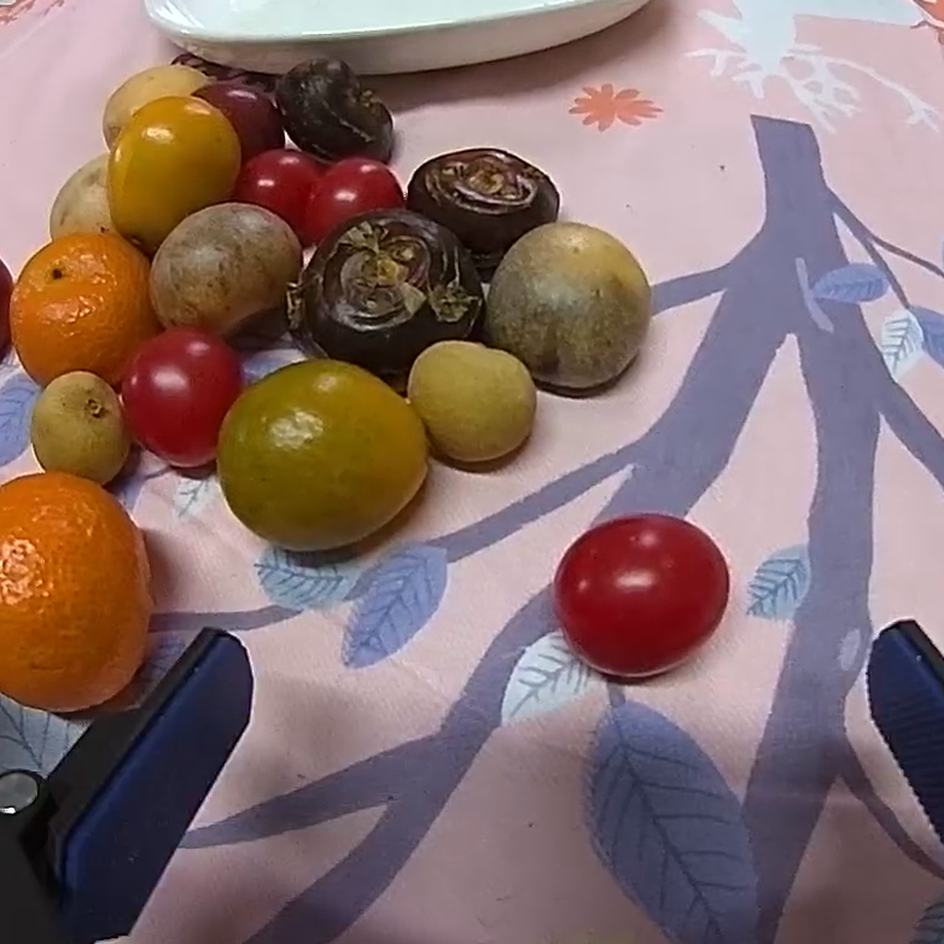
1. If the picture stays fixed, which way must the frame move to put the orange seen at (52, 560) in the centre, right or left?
left
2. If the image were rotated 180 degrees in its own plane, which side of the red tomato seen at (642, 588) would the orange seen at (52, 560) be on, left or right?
right
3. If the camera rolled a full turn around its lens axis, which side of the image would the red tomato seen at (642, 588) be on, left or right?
right
